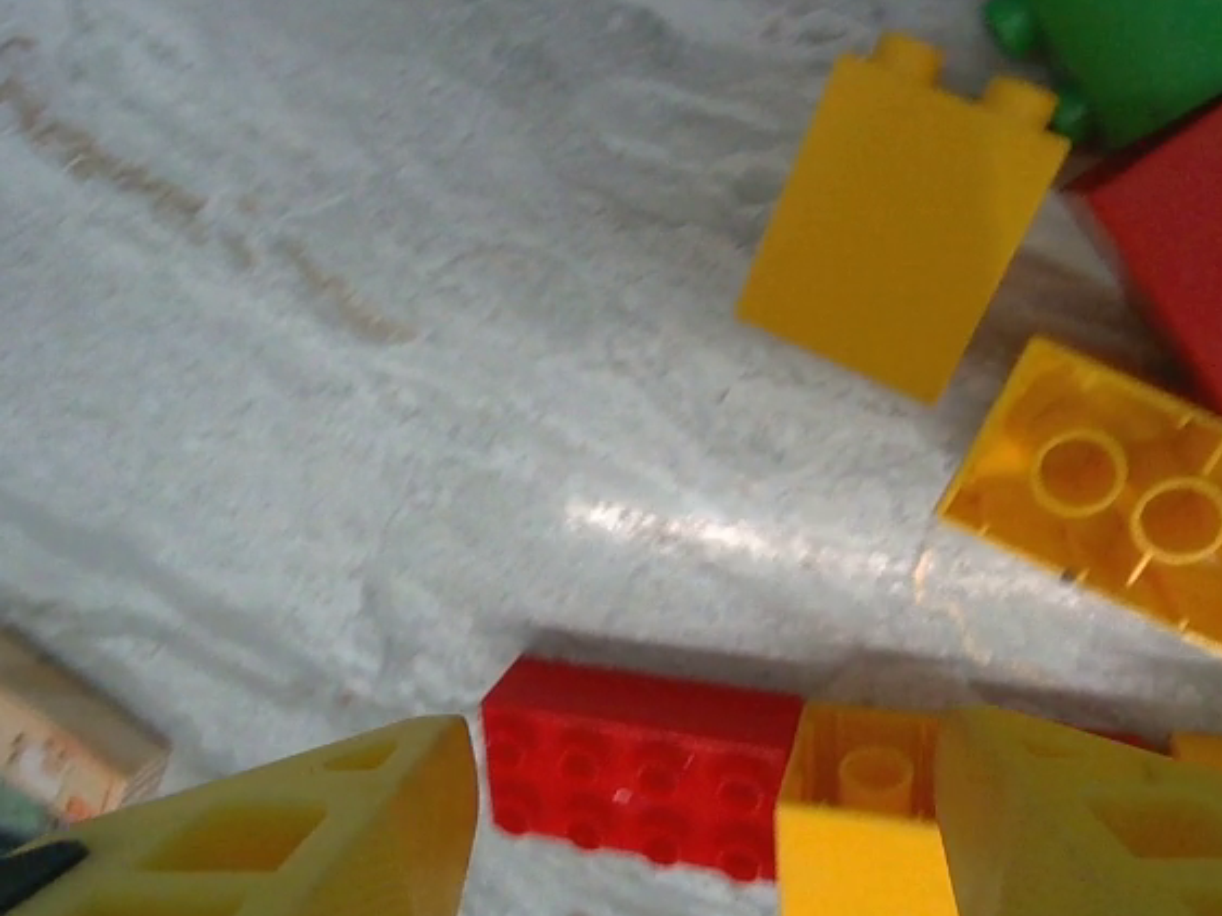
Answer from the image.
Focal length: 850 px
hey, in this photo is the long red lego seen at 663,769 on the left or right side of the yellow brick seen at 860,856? left
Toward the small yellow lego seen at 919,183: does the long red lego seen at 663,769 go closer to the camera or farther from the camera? closer
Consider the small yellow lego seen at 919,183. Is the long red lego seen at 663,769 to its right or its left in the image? left
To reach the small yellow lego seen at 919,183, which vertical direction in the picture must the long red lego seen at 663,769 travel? up
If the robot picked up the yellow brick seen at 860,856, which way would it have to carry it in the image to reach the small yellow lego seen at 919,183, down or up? up
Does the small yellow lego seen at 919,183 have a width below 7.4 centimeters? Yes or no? yes
